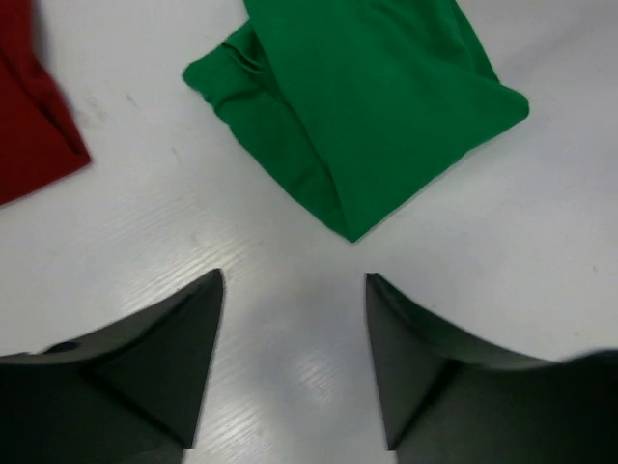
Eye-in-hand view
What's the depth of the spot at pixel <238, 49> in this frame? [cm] I'd estimate 28.4cm.
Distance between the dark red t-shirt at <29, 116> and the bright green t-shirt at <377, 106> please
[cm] Close to 24.8cm.
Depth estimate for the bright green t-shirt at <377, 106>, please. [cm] Estimated at 28.7cm.
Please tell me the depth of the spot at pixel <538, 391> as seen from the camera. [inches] Approximately 1.7in.
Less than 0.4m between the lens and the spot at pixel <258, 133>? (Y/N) Y.
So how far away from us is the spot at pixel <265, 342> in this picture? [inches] 11.1in or so.
